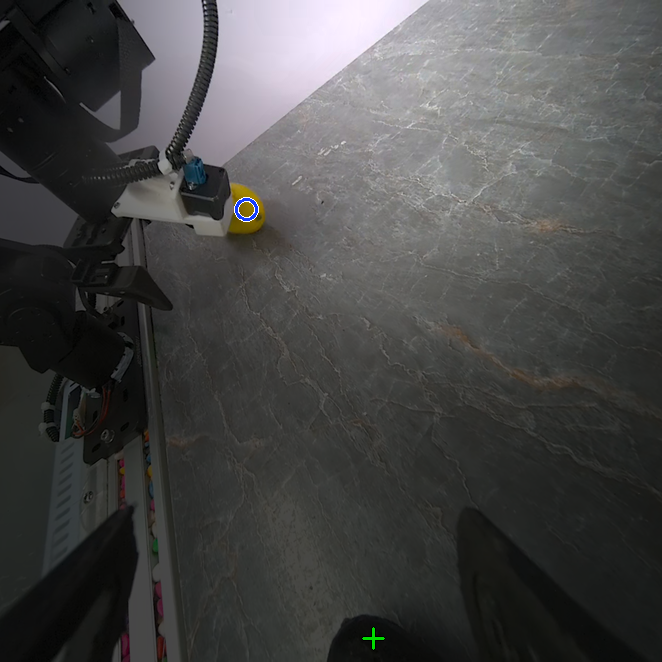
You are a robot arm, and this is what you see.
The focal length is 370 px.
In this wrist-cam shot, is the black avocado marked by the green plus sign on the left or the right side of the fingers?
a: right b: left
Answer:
a
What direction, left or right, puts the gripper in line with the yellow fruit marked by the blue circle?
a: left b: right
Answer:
a
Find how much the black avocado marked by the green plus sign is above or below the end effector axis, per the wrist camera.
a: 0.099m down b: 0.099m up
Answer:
a
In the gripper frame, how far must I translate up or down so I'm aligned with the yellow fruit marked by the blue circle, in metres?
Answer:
0.004m up
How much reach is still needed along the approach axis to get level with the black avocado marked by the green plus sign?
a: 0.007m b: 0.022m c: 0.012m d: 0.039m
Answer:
b
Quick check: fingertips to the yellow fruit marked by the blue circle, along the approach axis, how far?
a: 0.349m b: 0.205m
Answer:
a
